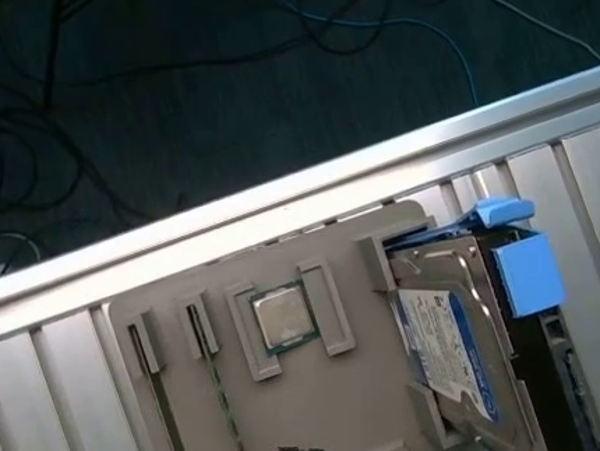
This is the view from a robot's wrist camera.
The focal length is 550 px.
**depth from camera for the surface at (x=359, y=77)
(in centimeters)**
It's 124.1 cm away.

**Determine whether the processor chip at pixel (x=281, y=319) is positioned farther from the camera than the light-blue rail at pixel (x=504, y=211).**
Yes

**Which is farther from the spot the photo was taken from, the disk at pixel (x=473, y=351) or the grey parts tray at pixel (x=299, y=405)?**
The grey parts tray, I'd say.

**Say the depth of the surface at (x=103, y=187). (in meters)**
Around 1.169 m.

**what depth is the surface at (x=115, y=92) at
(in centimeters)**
About 118.8 cm.

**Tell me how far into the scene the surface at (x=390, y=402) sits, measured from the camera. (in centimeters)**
The camera is 34.2 cm from the surface at (x=390, y=402).

